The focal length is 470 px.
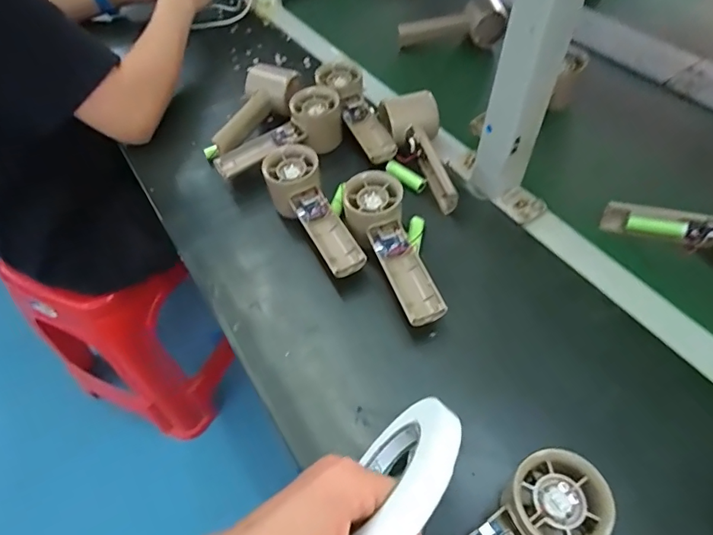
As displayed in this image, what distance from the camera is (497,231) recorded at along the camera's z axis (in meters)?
0.467

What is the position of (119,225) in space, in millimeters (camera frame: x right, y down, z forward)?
(-361, -65, 708)

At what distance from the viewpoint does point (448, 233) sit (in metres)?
0.480

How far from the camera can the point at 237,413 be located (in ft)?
3.694

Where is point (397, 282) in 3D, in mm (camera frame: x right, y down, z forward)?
(37, 14, 420)

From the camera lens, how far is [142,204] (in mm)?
688

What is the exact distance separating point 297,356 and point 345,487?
0.172 metres

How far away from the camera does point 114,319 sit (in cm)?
85.5

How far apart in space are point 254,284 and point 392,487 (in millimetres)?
255

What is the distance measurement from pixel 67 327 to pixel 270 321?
640mm

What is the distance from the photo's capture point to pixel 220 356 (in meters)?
1.091

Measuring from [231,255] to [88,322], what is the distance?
50.9 centimetres

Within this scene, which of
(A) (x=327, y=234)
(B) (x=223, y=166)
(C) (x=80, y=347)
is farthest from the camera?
(C) (x=80, y=347)

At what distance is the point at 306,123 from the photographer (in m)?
0.534

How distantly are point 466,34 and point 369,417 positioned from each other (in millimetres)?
571

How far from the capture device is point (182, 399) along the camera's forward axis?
1.061m

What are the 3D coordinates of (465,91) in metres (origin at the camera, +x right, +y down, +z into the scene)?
(0.167, -0.271, 0.713)

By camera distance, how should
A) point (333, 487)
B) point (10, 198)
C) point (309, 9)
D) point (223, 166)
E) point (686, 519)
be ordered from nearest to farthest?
point (333, 487)
point (686, 519)
point (223, 166)
point (10, 198)
point (309, 9)

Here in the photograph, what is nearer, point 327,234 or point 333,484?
point 333,484

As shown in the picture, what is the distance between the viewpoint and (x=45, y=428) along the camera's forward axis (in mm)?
2215

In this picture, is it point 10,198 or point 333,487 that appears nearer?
point 333,487

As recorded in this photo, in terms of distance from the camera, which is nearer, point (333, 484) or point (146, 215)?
point (333, 484)

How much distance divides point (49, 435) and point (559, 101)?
8.497 feet
